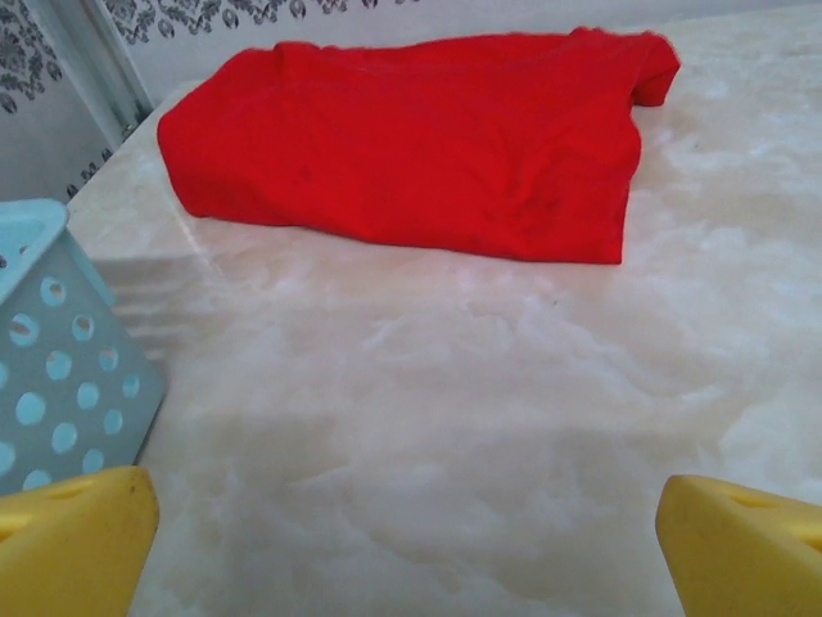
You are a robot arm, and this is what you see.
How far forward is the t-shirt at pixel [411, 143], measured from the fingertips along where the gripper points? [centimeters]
approximately 18.0 centimeters
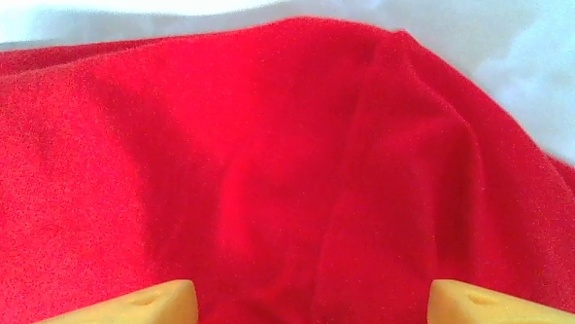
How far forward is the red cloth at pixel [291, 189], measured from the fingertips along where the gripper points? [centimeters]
approximately 5.0 centimeters
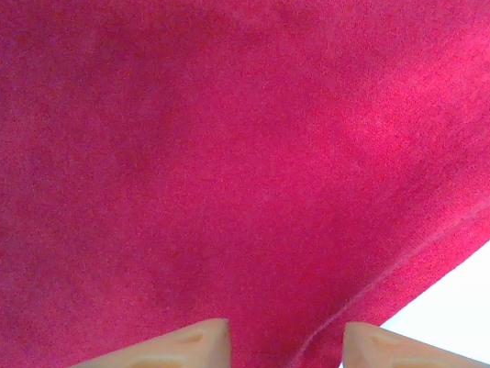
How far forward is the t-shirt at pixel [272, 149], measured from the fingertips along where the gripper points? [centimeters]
approximately 3.5 centimeters
